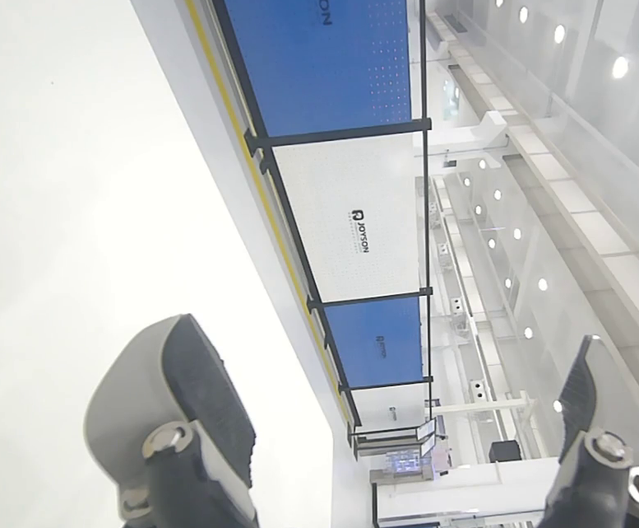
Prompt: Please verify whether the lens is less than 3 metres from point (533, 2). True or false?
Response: false

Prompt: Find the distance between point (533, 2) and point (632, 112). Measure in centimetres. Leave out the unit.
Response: 329.8

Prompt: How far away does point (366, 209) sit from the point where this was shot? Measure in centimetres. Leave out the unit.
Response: 221.3

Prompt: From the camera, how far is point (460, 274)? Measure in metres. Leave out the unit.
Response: 6.997

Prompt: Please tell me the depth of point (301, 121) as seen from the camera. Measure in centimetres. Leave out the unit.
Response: 228.4

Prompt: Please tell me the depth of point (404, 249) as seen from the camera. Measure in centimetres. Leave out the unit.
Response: 235.3

